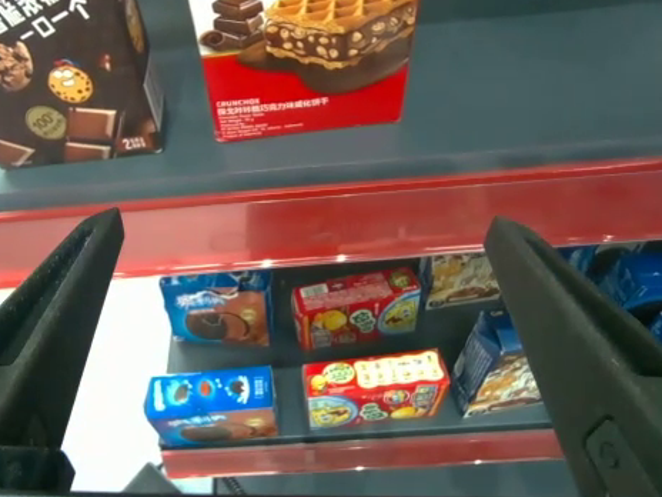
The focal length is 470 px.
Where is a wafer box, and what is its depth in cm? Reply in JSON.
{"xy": [303, 50], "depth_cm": 24.3}
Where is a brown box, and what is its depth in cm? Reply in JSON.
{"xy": [36, 56], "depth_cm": 24.6}
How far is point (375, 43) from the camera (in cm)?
24.0
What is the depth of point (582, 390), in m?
0.09
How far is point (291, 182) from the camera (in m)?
0.26
